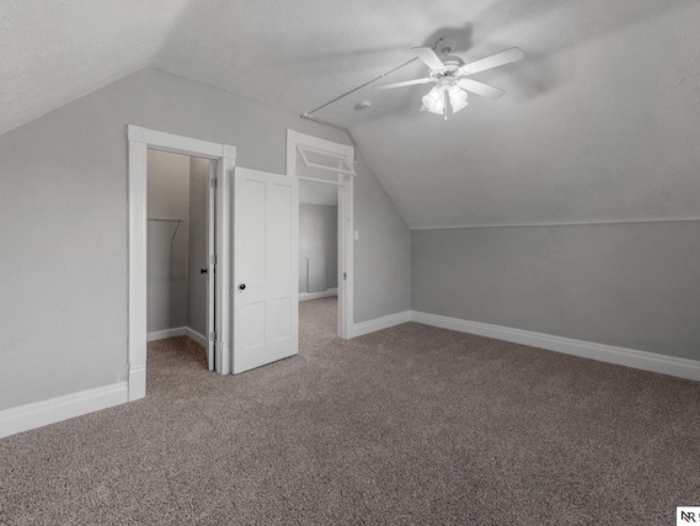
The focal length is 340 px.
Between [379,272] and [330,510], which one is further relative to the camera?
[379,272]

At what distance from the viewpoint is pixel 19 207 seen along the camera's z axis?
2280 mm

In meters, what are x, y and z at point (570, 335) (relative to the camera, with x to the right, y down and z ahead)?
(2.56, 0.85, 3.85)

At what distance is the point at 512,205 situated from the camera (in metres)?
4.03

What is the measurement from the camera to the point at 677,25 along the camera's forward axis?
2.06 m

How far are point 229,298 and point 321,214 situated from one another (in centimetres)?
468

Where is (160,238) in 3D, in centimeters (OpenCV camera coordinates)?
(-247, -32, 441)

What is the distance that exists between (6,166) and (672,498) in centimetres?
427

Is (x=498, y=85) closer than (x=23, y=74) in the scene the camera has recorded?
No

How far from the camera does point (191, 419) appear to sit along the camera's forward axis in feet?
7.86

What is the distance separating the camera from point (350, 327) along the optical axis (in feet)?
14.4

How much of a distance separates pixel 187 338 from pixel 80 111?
289 centimetres

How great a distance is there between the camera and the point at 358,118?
12.8ft

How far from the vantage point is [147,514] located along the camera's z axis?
1.56 meters

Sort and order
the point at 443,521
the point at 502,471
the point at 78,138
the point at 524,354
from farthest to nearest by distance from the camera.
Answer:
the point at 524,354
the point at 78,138
the point at 502,471
the point at 443,521

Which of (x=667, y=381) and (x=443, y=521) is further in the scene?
(x=667, y=381)

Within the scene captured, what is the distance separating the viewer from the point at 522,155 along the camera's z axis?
11.3ft

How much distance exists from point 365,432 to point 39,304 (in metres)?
2.41

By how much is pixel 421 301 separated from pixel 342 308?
4.87ft

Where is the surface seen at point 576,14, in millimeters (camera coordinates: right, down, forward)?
(1420, -1557, 2078)

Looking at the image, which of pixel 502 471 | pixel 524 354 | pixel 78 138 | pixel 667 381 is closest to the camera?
pixel 502 471

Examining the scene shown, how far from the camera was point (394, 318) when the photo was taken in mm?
5083

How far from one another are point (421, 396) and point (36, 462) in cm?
252
